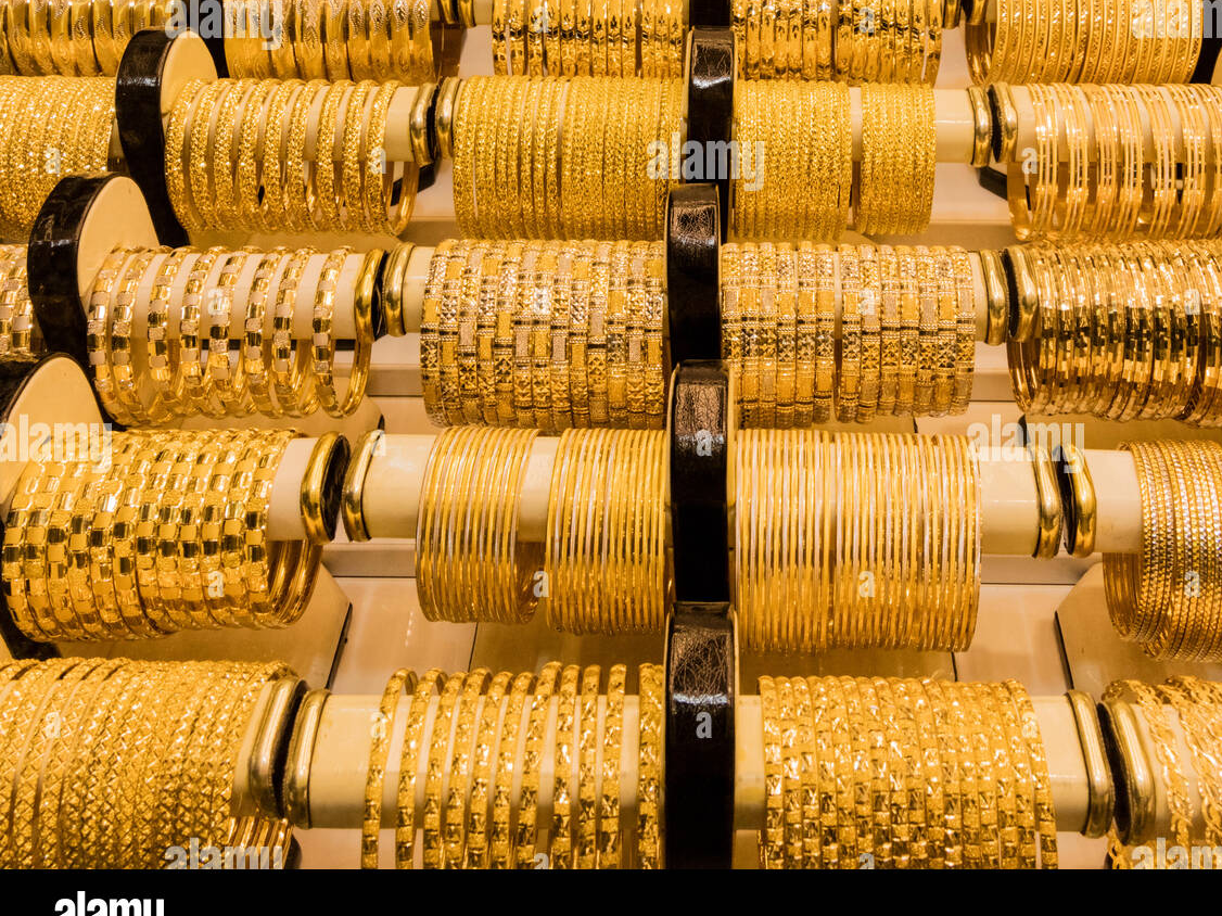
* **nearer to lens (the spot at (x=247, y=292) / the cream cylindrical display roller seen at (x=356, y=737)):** the cream cylindrical display roller seen at (x=356, y=737)
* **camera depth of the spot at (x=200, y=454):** 0.526 meters
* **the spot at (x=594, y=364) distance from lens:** 0.553 meters
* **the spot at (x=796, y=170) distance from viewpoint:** 0.598 meters
